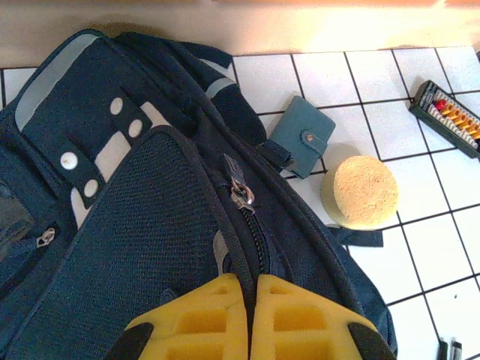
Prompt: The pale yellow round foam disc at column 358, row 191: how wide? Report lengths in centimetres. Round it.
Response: 11 centimetres.

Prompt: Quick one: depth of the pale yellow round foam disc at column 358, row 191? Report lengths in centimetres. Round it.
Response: 40 centimetres.

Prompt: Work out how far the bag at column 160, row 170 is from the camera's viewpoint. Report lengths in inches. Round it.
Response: 6 inches.

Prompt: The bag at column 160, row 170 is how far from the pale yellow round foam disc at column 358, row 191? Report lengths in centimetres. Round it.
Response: 32 centimetres.

